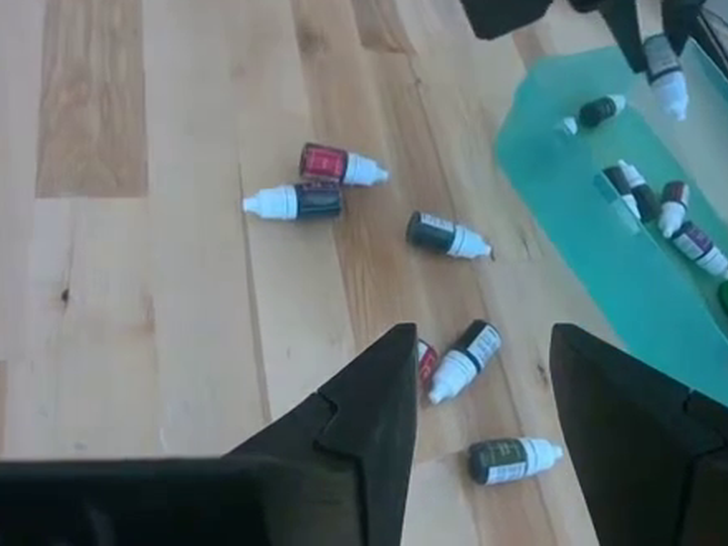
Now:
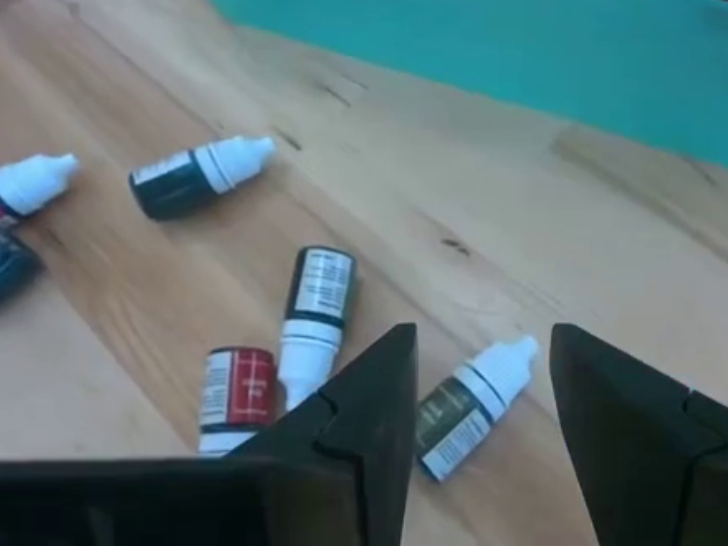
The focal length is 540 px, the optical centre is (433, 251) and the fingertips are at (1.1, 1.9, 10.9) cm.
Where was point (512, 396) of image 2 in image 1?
[540, 469]
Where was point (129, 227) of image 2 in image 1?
[387, 229]
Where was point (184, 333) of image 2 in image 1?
[387, 310]
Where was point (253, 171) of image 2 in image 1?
[471, 256]
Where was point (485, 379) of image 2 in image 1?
[535, 451]
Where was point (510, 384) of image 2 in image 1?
[543, 463]
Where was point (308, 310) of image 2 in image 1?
[471, 353]
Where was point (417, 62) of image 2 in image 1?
[579, 266]
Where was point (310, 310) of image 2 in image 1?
[472, 353]
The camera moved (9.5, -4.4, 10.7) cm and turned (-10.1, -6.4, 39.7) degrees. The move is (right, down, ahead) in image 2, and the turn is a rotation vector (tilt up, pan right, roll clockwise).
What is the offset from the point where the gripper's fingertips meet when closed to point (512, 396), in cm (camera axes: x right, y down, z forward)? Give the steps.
In image 1: (540, 469)
Lens distortion: small
Corrected for the turn = (540, 469) rotated by (10.1, 6.4, -39.7) degrees = (679, 242)
Shift in x = 679 - 512 = 167 px
Pixels from centre = 679 - 433 = 246 px
Depth = (focal length * move right - pixels from centre * move ahead) / shift = (540 * 9.5 - 246 * 10.7) / 167 = (5130 - 2632.2) / 167 = 2497.8 / 167 = 15.0 cm
Right of the camera = (x - centre x) * depth / focal length = (512 - 433) * 15.0 / 540 = 2.2 cm
Down from the camera = (y - centre y) * depth / focal length = (396 - 251) * 15.0 / 540 = 4.0 cm
Offset = (right, down, depth) - fingertips = (2.2, 4.0, 15.0) - (1.1, 1.9, 10.9) = (1.1, 2.1, 4.1) cm
If I closed now, would that point be between the fingertips? no
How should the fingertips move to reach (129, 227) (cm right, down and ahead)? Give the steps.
In image 1: (387, 229)
Lens distortion: small
Corrected for the turn = (387, 229) rotated by (10.1, 6.4, -39.7) degrees = (407, 155)
Shift in x = 407 - 129 = 278 px
Pixels from centre = 407 - 433 = -26 px
Depth = (focal length * move right - pixels from centre * move ahead) / shift = (540 * 9.5 - (-26) * 10.7) / 278 = (5130 - (-278.2)) / 278 = 5408.2 / 278 = 19.5 cm
Right of the camera = (x - centre x) * depth / focal length = (129 - 433) * 19.5 / 540 = -11.0 cm
Down from the camera = (y - centre y) * depth / focal length = (227 - 251) * 19.5 / 540 = -0.9 cm
Offset = (right, down, depth) - fingertips = (-11.0, -0.9, 19.5) - (1.1, 1.9, 10.9) = (-12.1, -2.8, 8.6) cm
If I closed now, would that point be between the fingertips? no
